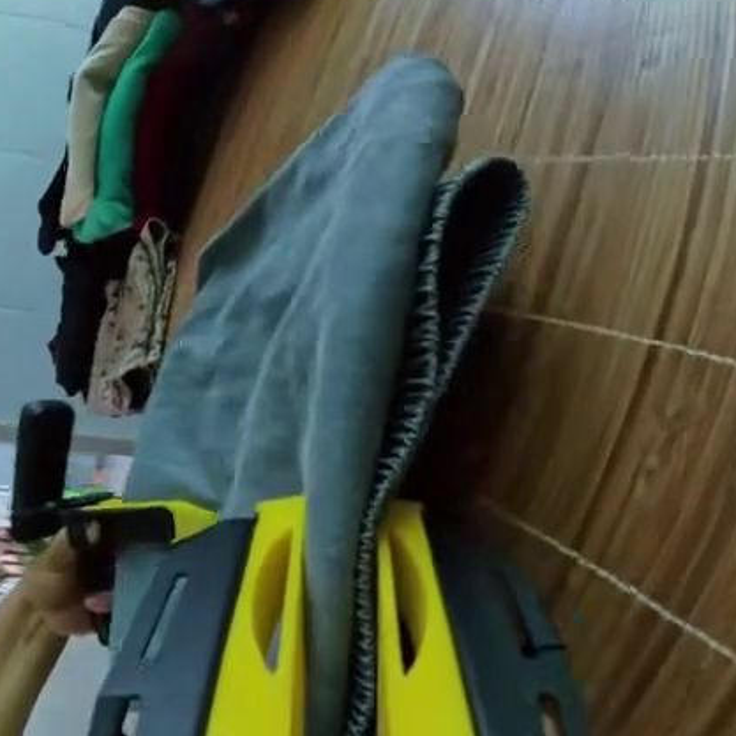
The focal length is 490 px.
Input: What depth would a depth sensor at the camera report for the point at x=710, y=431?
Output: about 4.1 inches
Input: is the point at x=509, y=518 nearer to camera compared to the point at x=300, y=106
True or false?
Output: true
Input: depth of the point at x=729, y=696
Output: about 3.2 inches
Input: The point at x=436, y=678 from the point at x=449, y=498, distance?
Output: about 4.1 inches
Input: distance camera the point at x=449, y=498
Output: about 6.6 inches
